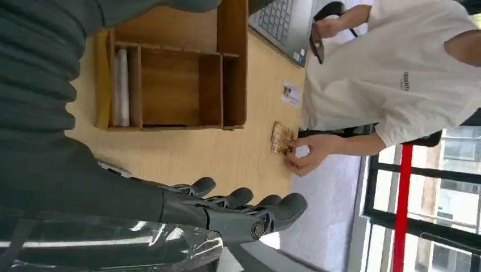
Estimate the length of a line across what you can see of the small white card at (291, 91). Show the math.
Physical size ≈ 5.3 cm
Opposite edges: (290, 104), (293, 85)
Apparent size = sqrt((293 - 290)^2 + (104 - 85)^2) = 19 px
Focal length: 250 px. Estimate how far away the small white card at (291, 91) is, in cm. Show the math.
Depth = focal length * physical size / apparent size = 250 * 5.3 / 19 = 69.7 cm
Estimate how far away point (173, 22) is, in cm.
35.1
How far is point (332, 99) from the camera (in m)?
1.07
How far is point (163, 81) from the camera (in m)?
0.34
